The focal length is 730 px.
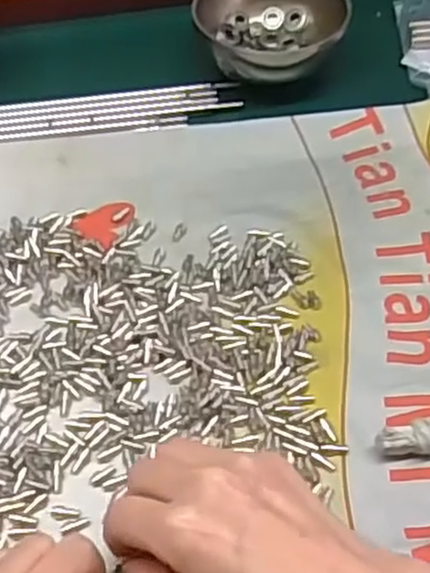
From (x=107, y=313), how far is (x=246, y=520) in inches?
6.81

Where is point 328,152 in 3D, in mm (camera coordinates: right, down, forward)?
(75, -87, 482)

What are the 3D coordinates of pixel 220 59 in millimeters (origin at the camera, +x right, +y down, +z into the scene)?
(3, -156, 511)

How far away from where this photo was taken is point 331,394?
36.9 centimetres

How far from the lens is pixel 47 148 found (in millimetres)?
480

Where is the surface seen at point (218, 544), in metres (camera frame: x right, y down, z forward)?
(0.001, 0.091, 0.253)

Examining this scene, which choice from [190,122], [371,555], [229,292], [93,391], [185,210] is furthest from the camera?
[190,122]

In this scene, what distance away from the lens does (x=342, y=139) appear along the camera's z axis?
48.6cm

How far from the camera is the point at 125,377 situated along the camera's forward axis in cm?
37.7

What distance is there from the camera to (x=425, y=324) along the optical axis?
0.394 metres

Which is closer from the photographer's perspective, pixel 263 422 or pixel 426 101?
pixel 263 422

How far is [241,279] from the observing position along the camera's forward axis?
1.365 feet

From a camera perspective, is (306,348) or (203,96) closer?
(306,348)

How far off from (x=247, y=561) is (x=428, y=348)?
0.584 feet

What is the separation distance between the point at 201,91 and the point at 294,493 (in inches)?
13.22

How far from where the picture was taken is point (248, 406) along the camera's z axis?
36.2 centimetres

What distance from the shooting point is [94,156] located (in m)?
0.481

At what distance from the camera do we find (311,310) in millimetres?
402

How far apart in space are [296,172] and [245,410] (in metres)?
0.179

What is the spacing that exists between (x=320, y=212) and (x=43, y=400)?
0.201m

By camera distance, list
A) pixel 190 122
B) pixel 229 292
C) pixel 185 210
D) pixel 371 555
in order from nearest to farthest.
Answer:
pixel 371 555
pixel 229 292
pixel 185 210
pixel 190 122

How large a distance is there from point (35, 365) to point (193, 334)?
8.6 centimetres

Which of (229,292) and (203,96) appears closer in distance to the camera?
(229,292)
